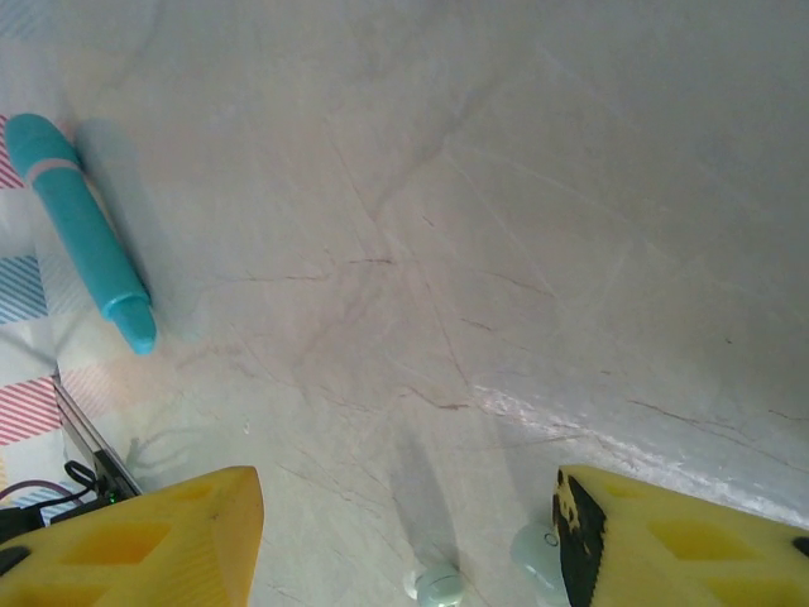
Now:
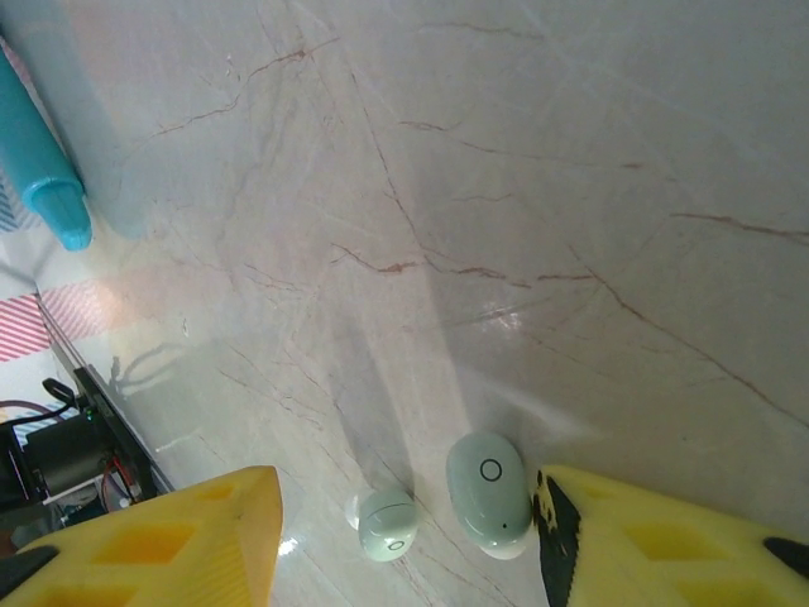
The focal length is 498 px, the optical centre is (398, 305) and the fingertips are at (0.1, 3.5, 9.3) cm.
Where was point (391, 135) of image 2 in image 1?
[453, 325]
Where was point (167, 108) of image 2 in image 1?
[259, 264]
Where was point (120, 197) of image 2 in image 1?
[193, 315]
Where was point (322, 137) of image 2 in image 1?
[400, 314]
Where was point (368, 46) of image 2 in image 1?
[440, 271]
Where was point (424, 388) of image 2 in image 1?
[470, 490]
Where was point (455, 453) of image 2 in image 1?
[493, 537]
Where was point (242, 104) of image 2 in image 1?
[333, 279]
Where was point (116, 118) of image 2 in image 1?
[203, 258]
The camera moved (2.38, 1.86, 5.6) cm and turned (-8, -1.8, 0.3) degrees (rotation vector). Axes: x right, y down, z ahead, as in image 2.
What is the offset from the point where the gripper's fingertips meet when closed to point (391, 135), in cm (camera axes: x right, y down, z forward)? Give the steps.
In image 1: (453, 325)
Lens distortion: small
Corrected for the turn = (453, 325) rotated by (8, 1.8, -0.3) degrees = (469, 255)
Disparity in y = 255 - 135 = 120 px
Pixels from centre = 255 - 305 = -50 px
Depth = (focal length · move down - pixels from centre · move ahead) / disparity = (498 · 1.86 - (-50) · 5.6) / 120 = (926.28 - (-280)) / 120 = 1206.28 / 120 = 10.1 cm
Right of the camera = (x - centre x) · depth / focal length = (391 - 398) · 10.1 / 498 = -0.1 cm
Down from the camera = (y - centre y) · depth / focal length = (135 - 305) · 10.1 / 498 = -3.4 cm
Offset = (right, down, depth) - fingertips = (-0.1, -3.4, 10.1) - (0.1, 3.5, 9.3) = (-0.2, -6.9, 0.8) cm
Is that point where the fingertips would close? no
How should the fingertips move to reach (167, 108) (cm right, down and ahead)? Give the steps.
In image 1: (259, 264)
Lens distortion: small
Corrected for the turn = (259, 264) rotated by (8, 1.8, -0.3) degrees = (273, 194)
Disparity in x = 273 - 167 = 106 px
Pixels from centre = 273 - 398 = -125 px
Depth = (focal length · move right - pixels from centre · move ahead) / disparity = (498 · 2.38 - (-125) · 5.6) / 106 = (1185.24 - (-700)) / 106 = 1885.24 / 106 = 17.8 cm
Right of the camera = (x - centre x) · depth / focal length = (167 - 398) · 17.8 / 498 = -8.3 cm
Down from the camera = (y - centre y) · depth / focal length = (108 - 305) · 17.8 / 498 = -7.0 cm
Offset = (right, down, depth) - fingertips = (-8.3, -7.0, 17.8) - (0.1, 3.5, 9.3) = (-8.4, -10.5, 8.5) cm
Is that point where the fingertips would close? no
